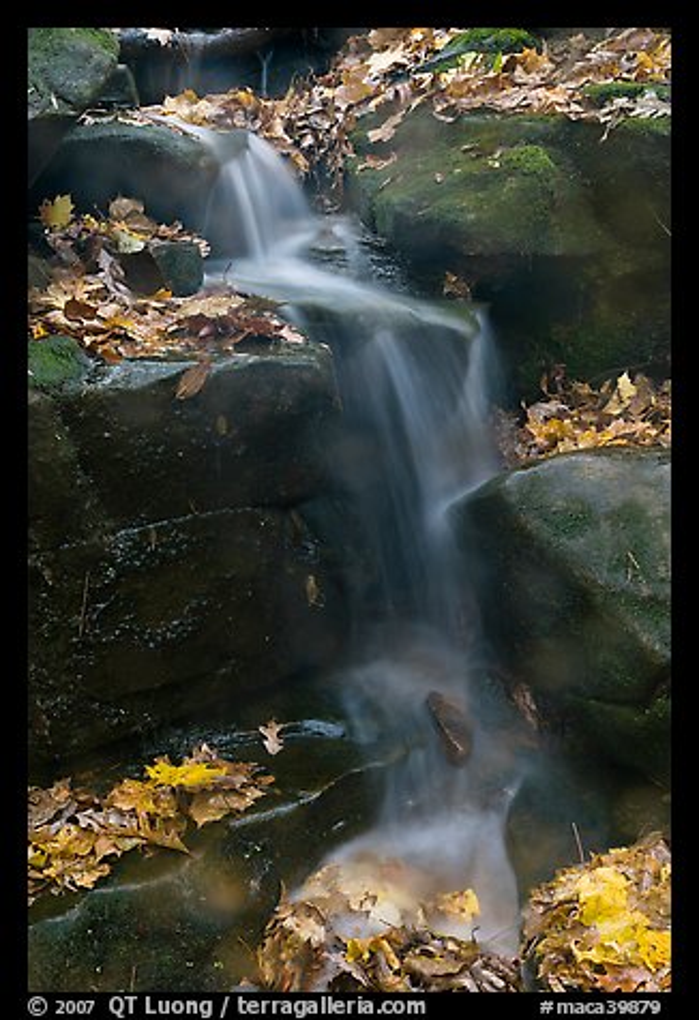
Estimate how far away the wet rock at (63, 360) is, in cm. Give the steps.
Endpoints: (27, 364), (90, 364)
Real size: about 25.1 cm
Apparent size = 90 - 27 = 63 px
Focal length: about 840 px
Distance from the camera = focal length * real size / apparent size = 840 * 25.1 / 63 = 334.7 cm
